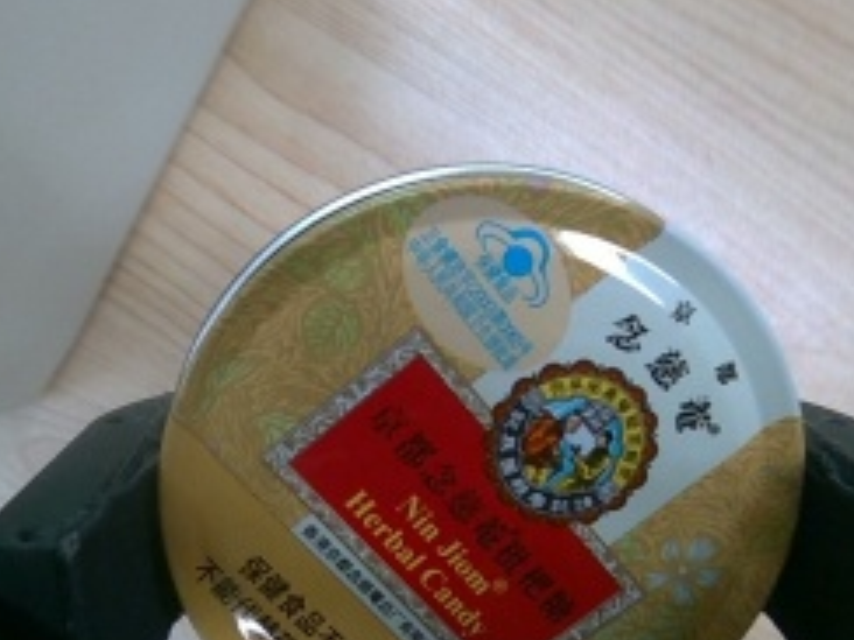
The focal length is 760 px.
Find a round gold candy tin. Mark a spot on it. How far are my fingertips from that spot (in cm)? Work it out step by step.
Where the fingertips would meet: pixel (464, 442), depth ≈ 11.2 cm
Round gold candy tin: pixel (481, 466), depth ≈ 7.7 cm
Forward = object depth − fingertip depth = 7.7 − 11.2 = -3.5 cm
Right of the fingertips ≈ -0.1 cm
Down from the fingertips ≈ 0.0 cm
Total distance = √(forward² + right² + down²) = √((-3.5)² + (-0.1)² + 0.0²) = 3.5 cm
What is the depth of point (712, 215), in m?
0.185
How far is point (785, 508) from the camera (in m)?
0.081
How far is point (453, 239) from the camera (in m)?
0.071
